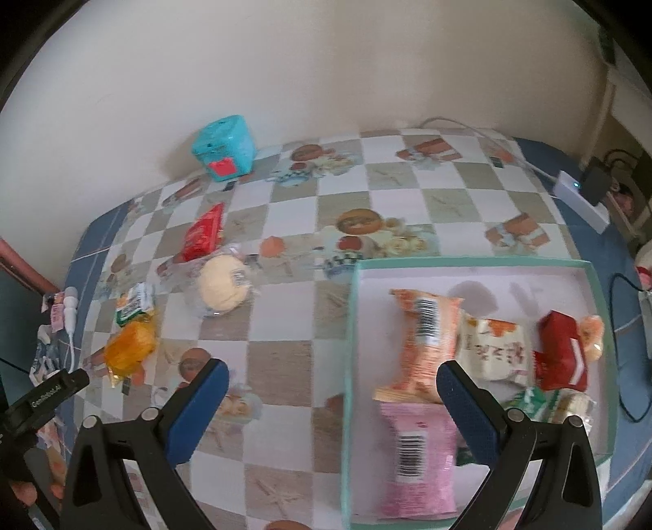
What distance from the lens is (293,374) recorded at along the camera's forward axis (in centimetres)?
21.7

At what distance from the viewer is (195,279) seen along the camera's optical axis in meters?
0.242

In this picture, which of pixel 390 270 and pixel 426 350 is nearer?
pixel 426 350

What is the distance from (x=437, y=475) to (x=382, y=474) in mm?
54

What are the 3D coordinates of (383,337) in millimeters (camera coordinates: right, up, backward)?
(47, -45, -217)

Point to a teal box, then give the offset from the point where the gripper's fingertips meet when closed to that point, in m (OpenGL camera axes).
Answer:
(224, 149), offset (-0.158, 0.241, -0.177)

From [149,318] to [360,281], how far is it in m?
0.262

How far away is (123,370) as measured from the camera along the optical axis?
21.8cm

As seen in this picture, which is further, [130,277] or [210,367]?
[130,277]

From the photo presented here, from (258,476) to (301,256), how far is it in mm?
232

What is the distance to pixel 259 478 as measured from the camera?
175mm

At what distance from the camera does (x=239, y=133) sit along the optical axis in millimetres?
313

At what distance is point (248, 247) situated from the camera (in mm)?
293

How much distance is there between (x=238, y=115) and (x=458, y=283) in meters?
0.392

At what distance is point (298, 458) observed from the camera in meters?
0.181

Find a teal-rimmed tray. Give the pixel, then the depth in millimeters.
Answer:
[351,326], 200 millimeters

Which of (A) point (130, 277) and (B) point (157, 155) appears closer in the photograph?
(A) point (130, 277)

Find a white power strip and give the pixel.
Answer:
(579, 200)

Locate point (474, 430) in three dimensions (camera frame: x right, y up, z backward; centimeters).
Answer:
(5.0, -4.9, -6.6)

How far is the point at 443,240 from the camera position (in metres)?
0.252
